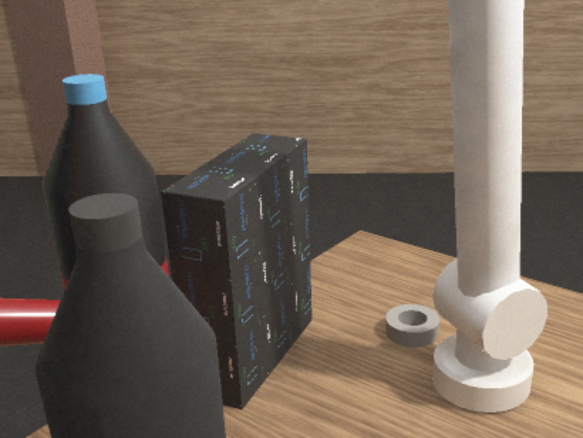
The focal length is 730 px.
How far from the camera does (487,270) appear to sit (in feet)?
2.012

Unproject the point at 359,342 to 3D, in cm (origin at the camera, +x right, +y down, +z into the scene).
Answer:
(7.3, 13.2, 77.3)

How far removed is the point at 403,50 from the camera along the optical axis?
2.835 metres

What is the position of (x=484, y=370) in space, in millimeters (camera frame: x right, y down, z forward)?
(177, 139, 657)

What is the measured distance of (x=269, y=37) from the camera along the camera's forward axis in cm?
285.1

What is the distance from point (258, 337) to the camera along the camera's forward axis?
2.253 feet

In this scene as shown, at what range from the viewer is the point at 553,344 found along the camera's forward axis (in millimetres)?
754

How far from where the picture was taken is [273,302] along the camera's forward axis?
709mm

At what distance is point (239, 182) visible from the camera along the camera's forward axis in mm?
625

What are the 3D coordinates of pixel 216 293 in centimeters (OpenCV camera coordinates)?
(-6.5, 6.5, 63.2)

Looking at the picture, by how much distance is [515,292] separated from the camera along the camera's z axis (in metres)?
0.612

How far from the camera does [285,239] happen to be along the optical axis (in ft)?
2.343
